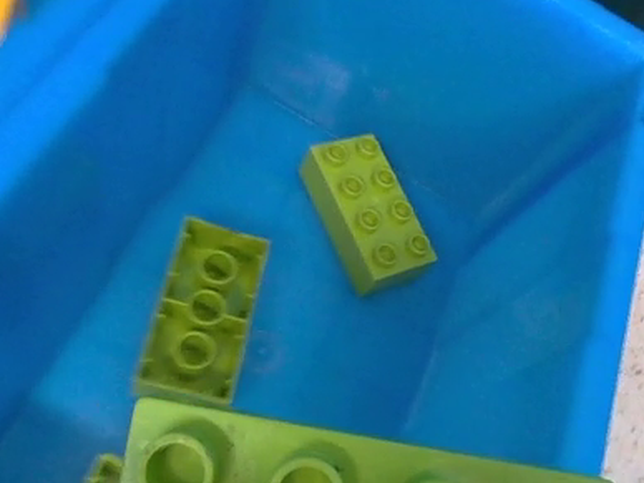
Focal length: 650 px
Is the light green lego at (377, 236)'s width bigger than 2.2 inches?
No.
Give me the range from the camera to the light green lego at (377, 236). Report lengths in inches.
Approximately 10.4 inches.
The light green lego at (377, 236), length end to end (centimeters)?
Approximately 6.4 centimeters.
